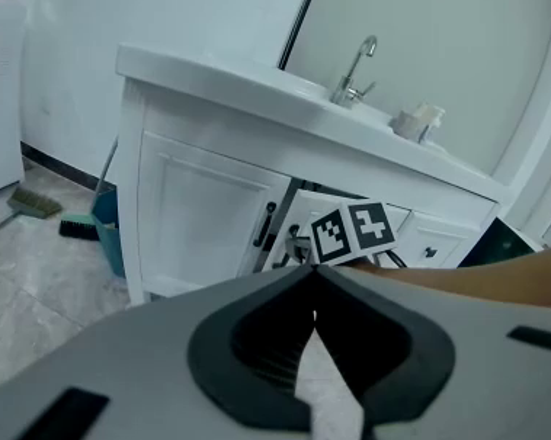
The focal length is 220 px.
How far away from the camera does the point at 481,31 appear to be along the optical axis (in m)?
0.528

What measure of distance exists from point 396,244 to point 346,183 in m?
0.206

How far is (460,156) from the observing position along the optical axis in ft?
3.195

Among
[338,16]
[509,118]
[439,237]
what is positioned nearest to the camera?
[439,237]

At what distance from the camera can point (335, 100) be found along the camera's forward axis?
67.4cm

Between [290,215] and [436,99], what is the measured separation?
1.033 m

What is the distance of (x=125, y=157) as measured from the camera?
383 millimetres

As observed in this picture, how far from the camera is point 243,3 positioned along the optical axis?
0.516 m

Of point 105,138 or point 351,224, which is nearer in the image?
point 351,224

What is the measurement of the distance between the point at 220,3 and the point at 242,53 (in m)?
0.201

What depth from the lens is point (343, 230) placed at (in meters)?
0.233

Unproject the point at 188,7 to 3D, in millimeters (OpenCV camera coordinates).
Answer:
(-348, -713, 527)

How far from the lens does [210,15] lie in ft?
1.787

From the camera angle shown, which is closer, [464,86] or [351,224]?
[351,224]

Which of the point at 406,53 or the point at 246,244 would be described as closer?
the point at 246,244

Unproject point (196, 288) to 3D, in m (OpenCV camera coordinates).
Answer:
(-0.216, 0.193, 0.618)

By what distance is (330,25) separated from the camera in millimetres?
637

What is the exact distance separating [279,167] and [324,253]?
197 mm

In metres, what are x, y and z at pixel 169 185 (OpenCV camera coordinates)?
(-0.212, -0.061, 0.421)

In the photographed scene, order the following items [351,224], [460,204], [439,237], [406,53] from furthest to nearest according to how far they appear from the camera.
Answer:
[406,53] > [439,237] > [460,204] > [351,224]

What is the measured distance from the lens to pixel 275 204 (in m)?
0.444

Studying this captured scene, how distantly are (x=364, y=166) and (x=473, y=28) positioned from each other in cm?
113.8

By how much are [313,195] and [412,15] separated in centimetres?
99.1
